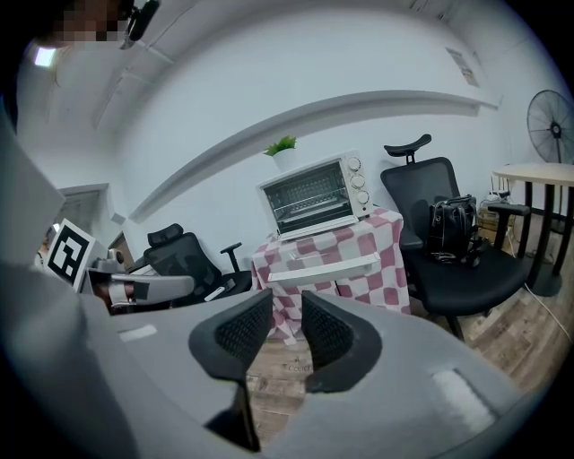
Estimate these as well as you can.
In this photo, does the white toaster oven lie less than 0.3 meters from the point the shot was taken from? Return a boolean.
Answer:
False
